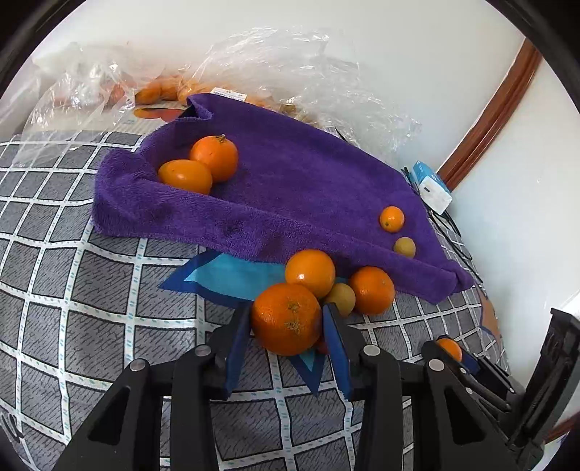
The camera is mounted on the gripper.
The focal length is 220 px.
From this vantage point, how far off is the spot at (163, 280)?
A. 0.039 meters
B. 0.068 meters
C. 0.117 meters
C
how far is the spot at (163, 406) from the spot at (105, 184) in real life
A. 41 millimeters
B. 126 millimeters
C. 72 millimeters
B
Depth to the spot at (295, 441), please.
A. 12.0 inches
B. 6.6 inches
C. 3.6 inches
C
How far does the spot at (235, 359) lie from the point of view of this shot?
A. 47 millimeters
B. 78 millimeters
B
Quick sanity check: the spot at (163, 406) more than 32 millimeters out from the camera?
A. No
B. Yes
B
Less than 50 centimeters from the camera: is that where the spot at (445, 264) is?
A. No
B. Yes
B
